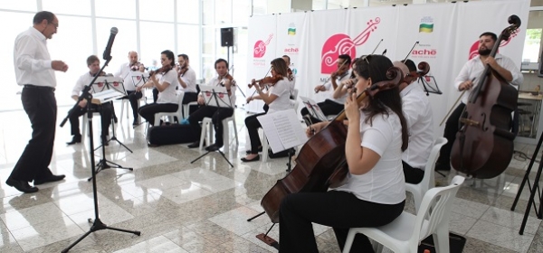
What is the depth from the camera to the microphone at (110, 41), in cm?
243.4
